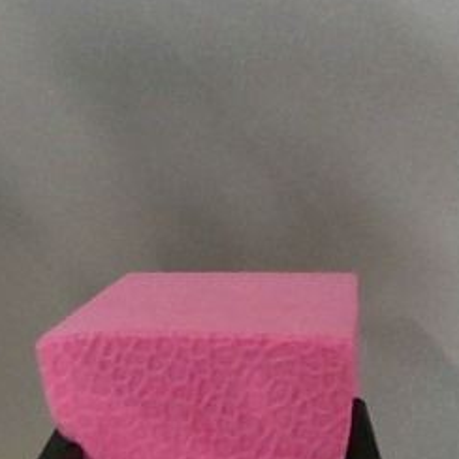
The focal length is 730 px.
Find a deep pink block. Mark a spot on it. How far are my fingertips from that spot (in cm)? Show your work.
Where the fingertips would meet: pixel (218, 433), depth ≈ 16.4 cm
Deep pink block: pixel (200, 386), depth ≈ 13.1 cm
Forward = object depth − fingertip depth = 13.1 − 16.4 = -3.3 cm
Right of the fingertips ≈ -0.1 cm
Down from the fingertips ≈ -2.1 cm
Distance = √(forward² + right² + down²) = √((-3.3)² + (-0.1)² + (-2.1)²) = 3.9 cm
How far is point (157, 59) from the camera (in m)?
0.235
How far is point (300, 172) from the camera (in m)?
0.224
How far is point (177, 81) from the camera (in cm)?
23.3
